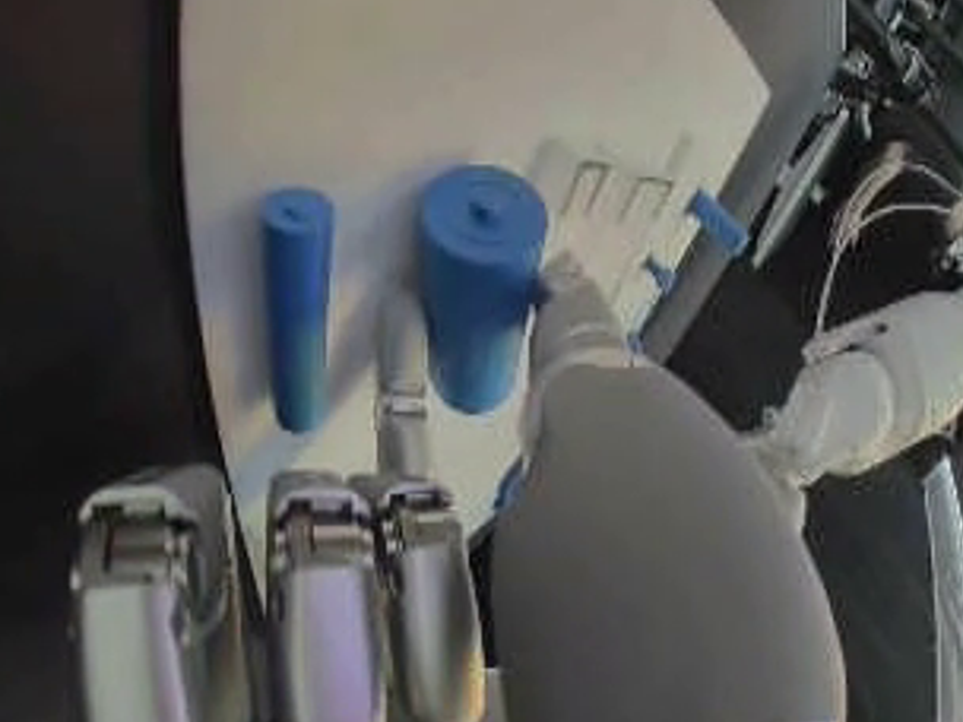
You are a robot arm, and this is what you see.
With the gripper camera fixed, should the thinner blue cylinder @ column 296, row 305 be shifted right or left to centre it horizontally?
[A] right
[B] left

[A]

Choose right or left: which side of the thick blue cylinder @ column 479, row 270 is the thinner blue cylinder @ column 296, row 305 on in the image?
[A] right
[B] left

[B]

